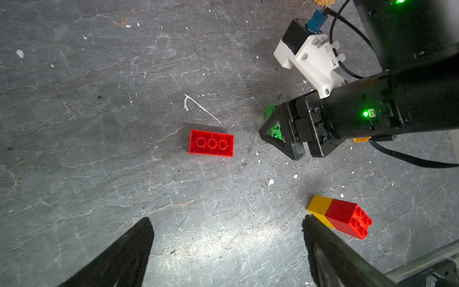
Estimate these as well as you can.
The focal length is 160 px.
side shift to align with the red brick at column 210, row 144 = left by 2.6 cm
remaining end effector advance to the red brick at column 210, row 144 = 14.2 cm
